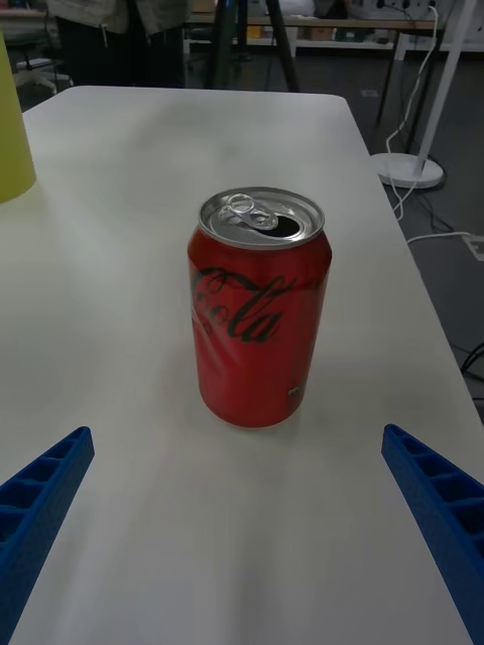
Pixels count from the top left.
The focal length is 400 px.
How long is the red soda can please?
13.1 cm

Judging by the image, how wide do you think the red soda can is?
6.2 cm

